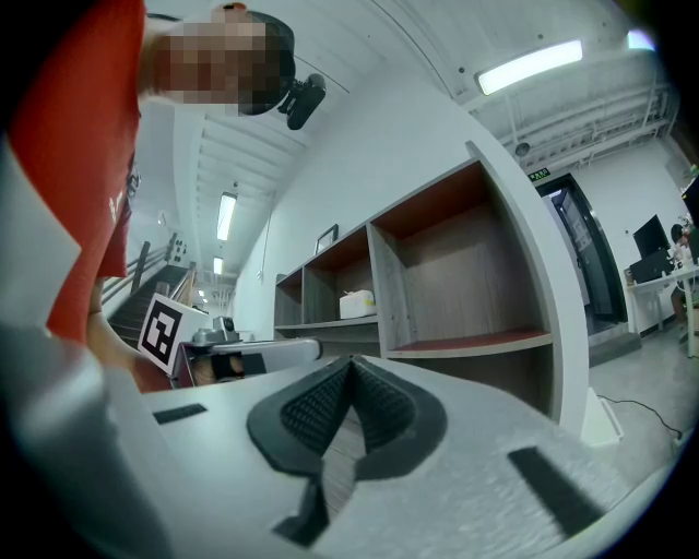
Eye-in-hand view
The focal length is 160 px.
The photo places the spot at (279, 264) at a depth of 1281mm.
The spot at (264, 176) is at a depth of 1853mm.
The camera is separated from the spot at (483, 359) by 249mm.
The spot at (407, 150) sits 466mm from the camera.
